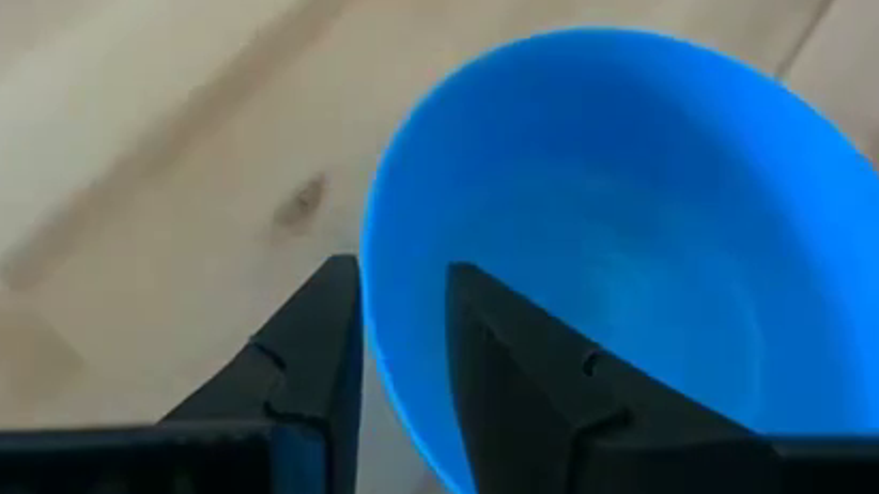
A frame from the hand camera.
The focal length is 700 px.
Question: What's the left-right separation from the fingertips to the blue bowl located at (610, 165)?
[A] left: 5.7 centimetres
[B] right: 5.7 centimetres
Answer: [B]

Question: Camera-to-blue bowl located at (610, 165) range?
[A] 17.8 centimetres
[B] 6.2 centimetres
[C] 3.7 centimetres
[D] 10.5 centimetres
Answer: [A]

